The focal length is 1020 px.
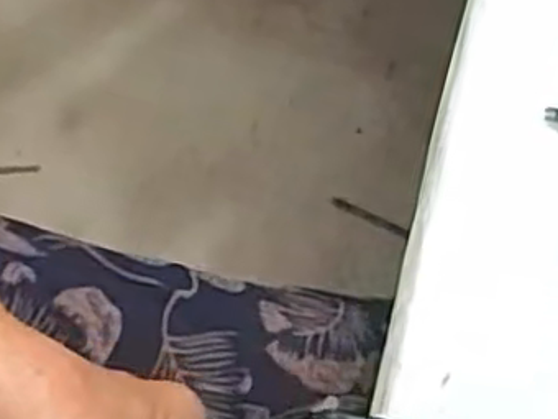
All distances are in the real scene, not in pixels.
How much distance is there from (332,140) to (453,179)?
60.8 cm

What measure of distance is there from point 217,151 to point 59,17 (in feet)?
0.78

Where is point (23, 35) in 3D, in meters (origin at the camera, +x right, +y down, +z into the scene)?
(-0.278, -0.191, 1.148)

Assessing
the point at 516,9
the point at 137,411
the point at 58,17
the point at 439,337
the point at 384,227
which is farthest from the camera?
the point at 58,17

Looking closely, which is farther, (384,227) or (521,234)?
(384,227)

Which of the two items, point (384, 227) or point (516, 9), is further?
point (384, 227)

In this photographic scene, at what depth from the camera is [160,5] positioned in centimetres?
114.9

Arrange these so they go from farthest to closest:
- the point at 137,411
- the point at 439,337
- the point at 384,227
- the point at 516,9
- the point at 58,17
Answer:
the point at 58,17, the point at 384,227, the point at 516,9, the point at 439,337, the point at 137,411

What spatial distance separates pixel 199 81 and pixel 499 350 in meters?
0.72

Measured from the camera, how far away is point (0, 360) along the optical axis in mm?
311

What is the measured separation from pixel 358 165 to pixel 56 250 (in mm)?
609

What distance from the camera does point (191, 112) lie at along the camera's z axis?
3.640 feet

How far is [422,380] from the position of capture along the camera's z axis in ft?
1.47

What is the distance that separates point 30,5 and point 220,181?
29.5 cm

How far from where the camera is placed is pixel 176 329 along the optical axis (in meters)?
0.47

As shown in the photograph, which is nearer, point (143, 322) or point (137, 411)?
point (137, 411)

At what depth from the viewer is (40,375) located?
0.31 meters

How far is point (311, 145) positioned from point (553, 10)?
58.8cm

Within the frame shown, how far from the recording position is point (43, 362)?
319 mm

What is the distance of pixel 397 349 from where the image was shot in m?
0.45

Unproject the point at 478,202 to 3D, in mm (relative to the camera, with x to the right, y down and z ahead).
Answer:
(92, -3, 465)

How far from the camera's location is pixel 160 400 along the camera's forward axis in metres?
0.35

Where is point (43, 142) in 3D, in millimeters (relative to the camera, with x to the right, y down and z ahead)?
(-251, -72, 1122)
